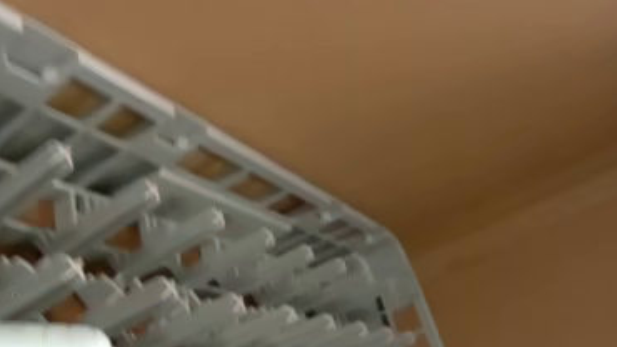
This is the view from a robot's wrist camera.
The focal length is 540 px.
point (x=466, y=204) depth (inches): 24
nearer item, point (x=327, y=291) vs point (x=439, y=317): point (x=327, y=291)
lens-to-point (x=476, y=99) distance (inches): 17
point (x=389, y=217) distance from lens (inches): 22
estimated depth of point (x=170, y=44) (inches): 11
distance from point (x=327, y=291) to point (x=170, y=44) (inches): 13
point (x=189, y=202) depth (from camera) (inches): 14
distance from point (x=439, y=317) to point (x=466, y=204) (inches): 6
